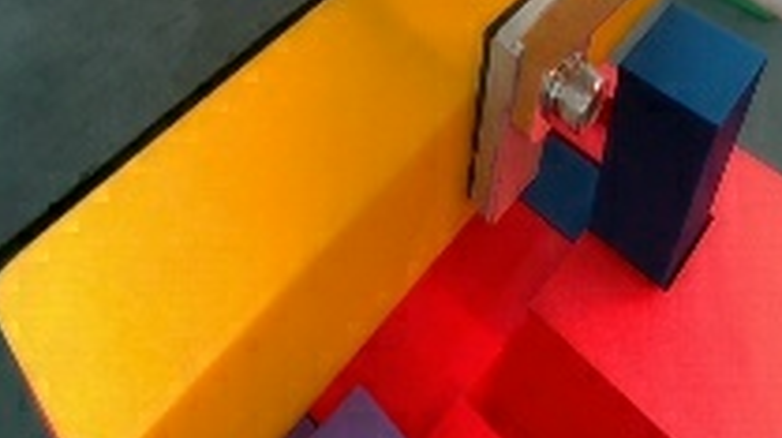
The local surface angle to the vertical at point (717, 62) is 89 deg.
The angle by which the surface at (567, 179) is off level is 1 deg.
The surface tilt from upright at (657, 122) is 0 deg.
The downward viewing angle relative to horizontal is 48 deg.
